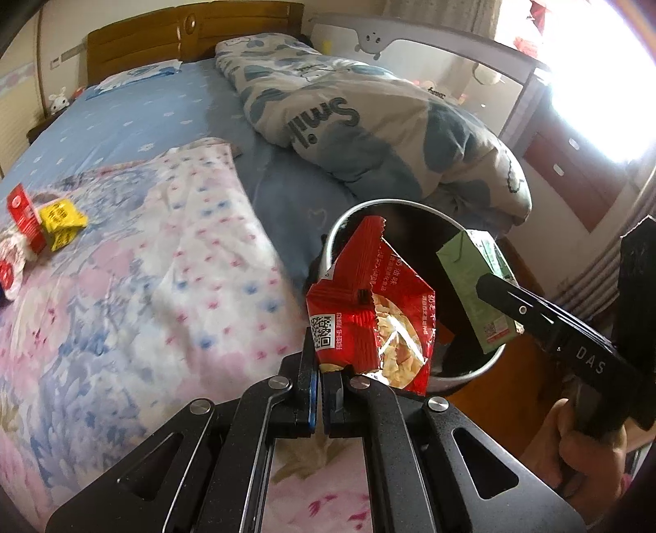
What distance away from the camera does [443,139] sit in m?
0.322

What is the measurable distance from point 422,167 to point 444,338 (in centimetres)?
25.5

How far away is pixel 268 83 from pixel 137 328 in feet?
2.316

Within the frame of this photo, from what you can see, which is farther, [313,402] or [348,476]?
[348,476]

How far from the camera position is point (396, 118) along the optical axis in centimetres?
33.8

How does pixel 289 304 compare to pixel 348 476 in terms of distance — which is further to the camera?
pixel 289 304

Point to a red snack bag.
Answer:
[369, 312]

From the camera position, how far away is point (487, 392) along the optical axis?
80.1 cm

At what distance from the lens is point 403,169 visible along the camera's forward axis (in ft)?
1.183

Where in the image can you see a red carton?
(25,217)

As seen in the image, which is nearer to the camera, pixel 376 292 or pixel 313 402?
pixel 313 402

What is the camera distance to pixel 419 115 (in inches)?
12.94

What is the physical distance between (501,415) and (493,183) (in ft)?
3.271

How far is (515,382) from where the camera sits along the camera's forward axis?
32.96 inches

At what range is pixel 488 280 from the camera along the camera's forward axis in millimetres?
136

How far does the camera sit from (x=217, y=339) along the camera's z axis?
0.166m

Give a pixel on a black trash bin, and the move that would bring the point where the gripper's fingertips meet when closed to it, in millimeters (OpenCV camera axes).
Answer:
(472, 371), offset (127, 48, 34)

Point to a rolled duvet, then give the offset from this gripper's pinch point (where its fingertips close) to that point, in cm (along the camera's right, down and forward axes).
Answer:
(369, 131), offset (8.4, -25.2, 22.1)

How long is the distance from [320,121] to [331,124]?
1.9 cm

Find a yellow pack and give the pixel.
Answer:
(62, 222)

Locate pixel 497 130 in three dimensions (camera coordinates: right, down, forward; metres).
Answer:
(0.574, -0.439, 0.559)

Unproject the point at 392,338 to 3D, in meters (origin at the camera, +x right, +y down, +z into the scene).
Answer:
(0.033, 0.030, 0.104)
